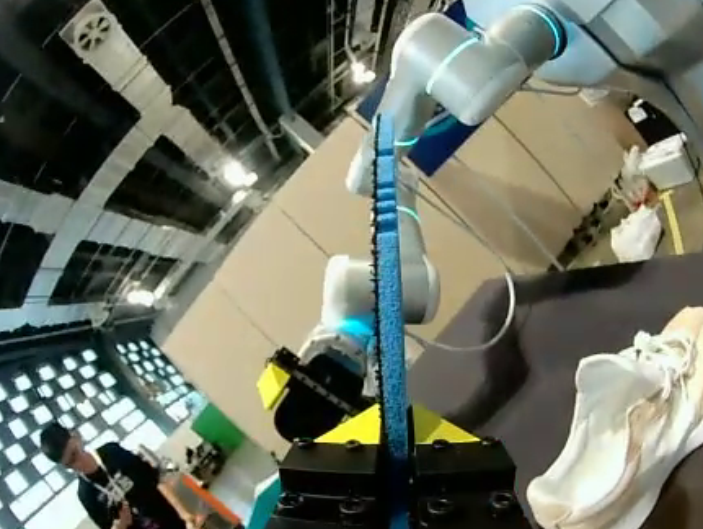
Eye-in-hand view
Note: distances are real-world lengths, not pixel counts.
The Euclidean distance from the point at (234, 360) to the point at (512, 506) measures 2.74 m.
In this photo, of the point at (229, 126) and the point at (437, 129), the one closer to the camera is the point at (437, 129).
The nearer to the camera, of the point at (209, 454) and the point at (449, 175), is the point at (449, 175).
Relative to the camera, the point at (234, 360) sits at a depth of 2.53 m.
